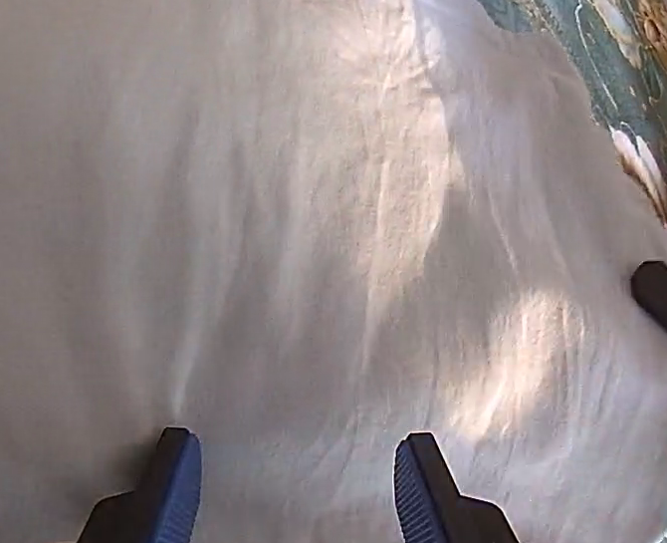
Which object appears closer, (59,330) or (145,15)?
(59,330)

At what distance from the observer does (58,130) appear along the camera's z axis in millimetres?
119

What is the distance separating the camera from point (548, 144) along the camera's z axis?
0.22 m

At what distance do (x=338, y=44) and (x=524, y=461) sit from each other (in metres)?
0.14

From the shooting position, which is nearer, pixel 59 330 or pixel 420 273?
pixel 59 330

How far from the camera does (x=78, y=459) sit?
0.11m

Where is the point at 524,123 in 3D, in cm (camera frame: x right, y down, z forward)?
(7.2, -5.5, 21.8)

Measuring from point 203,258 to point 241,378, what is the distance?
0.03 metres

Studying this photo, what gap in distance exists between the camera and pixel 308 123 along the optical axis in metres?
0.16

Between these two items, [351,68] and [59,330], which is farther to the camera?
[351,68]

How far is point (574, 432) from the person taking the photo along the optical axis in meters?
0.18

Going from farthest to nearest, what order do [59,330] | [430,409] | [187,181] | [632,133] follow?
[632,133] → [430,409] → [187,181] → [59,330]

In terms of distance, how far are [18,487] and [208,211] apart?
7.2 centimetres

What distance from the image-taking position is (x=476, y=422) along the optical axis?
0.17 metres

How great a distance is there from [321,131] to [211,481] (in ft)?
0.30

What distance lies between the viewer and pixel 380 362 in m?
0.15

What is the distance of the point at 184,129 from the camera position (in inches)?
5.36

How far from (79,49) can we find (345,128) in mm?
75

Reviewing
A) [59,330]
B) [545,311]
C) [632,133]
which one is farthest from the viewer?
[632,133]

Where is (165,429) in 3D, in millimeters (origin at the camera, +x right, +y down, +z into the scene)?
(-33, 32, 116)

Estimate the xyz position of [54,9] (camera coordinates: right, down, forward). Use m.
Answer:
(-0.065, -0.062, 0.124)

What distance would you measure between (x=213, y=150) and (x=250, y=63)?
2.9 cm

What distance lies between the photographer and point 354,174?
16.4cm
